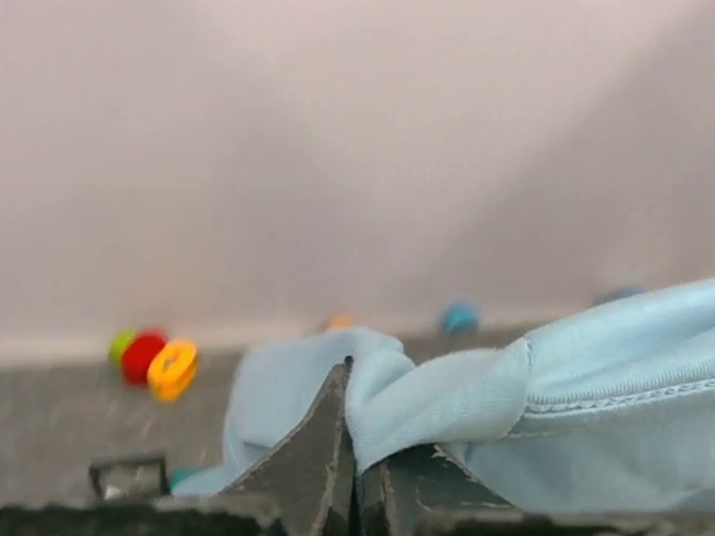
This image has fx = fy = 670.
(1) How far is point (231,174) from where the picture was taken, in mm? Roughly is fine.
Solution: 722 mm.
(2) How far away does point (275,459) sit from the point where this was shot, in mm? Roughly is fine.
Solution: 90 mm.
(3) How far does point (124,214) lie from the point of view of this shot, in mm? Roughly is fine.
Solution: 726 mm.
